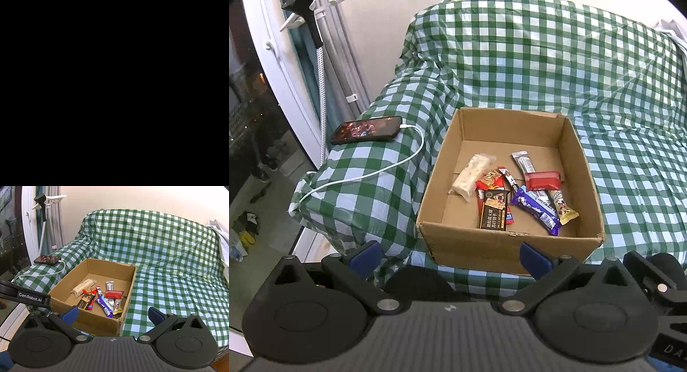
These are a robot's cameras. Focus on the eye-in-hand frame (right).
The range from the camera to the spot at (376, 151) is 39cm.
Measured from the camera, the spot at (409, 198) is 41cm away.
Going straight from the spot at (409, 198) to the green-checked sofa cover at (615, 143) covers 66cm.
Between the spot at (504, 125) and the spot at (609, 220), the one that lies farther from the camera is the spot at (504, 125).
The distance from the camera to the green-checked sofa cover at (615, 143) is 53cm.
